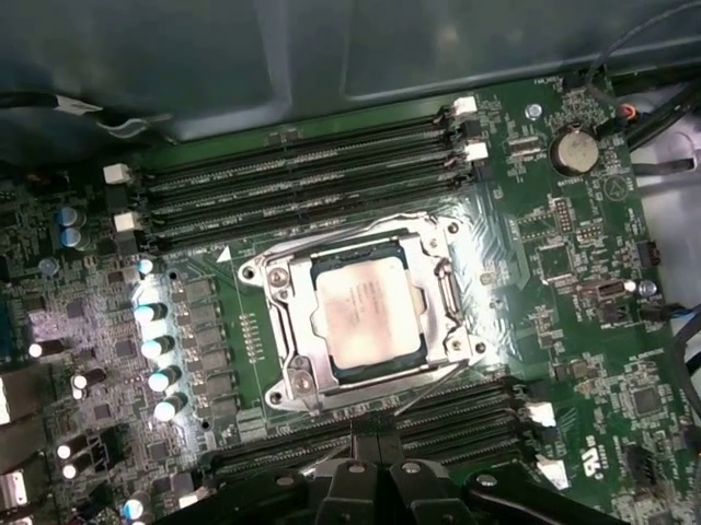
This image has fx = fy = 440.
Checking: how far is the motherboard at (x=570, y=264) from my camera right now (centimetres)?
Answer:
20.4 cm, roughly.
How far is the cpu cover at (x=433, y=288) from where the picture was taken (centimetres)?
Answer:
Roughly 19.1 cm.
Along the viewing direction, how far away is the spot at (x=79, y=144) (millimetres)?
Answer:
The camera is 173 mm from the spot at (x=79, y=144).
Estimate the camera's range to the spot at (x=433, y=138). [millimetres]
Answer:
Looks like 197 mm.
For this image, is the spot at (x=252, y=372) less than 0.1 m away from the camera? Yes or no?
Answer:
no
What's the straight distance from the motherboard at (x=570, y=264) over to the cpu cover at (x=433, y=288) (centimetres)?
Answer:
I get 7.0 cm.
